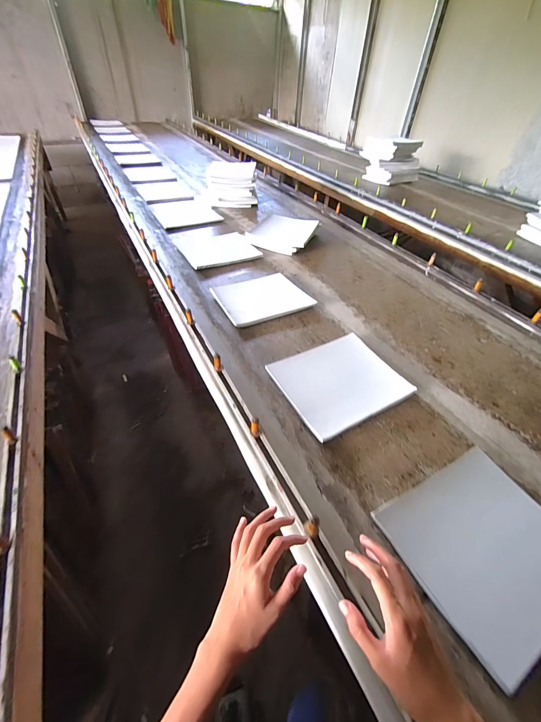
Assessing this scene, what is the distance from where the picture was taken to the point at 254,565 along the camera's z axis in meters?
0.353

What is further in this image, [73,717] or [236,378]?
[73,717]

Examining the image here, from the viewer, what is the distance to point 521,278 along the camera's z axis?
45.93 inches

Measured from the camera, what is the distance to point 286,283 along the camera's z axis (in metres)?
1.002

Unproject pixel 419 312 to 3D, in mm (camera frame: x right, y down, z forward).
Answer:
(462, -150, 940)

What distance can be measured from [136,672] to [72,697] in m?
0.179

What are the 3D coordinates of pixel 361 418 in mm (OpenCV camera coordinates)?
(191, 119, 637)

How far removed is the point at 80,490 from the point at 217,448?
58.0 cm

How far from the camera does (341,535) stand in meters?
0.472

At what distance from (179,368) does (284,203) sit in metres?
1.104

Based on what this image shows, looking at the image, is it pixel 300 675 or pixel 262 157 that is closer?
pixel 300 675

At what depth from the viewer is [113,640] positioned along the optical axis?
1027mm

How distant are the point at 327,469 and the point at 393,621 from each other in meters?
0.277

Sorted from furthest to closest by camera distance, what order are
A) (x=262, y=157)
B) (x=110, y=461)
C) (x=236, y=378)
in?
(x=262, y=157) → (x=110, y=461) → (x=236, y=378)

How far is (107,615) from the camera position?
41.45 inches

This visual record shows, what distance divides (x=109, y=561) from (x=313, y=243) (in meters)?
1.478

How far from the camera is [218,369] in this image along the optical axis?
68.5 cm

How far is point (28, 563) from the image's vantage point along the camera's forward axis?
1.623ft

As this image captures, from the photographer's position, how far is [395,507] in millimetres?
526

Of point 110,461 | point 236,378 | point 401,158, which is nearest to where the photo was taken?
point 236,378

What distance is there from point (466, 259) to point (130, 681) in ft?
6.595

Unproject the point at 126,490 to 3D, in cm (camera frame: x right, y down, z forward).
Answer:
(-58.6, 52.7, 123.5)
